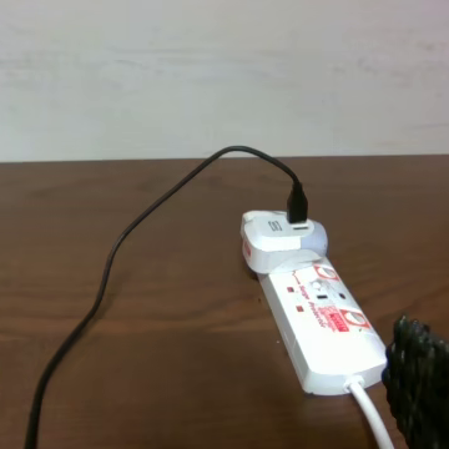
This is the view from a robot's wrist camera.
Compared with the fingertips, the white adapter block at (333, 342) sits off to the side by 10cm right.
The remaining forward travel before the fingers are even with the white adapter block at (333, 342) is 15cm.
